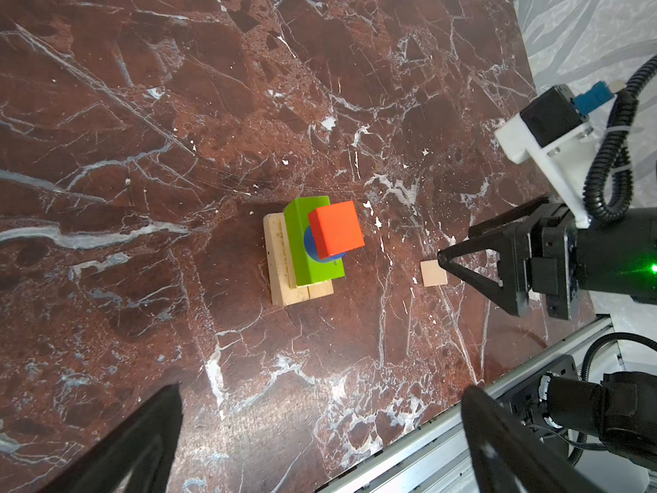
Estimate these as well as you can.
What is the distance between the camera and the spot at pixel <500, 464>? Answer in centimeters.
7.8 centimeters
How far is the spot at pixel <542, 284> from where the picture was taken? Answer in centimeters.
20.4 centimeters
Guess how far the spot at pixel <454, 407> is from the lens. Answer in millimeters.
343 millimeters
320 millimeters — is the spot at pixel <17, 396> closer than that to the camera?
Yes
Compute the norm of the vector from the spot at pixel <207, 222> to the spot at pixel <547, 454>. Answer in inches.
9.6 inches
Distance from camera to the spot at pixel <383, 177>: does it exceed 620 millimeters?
No
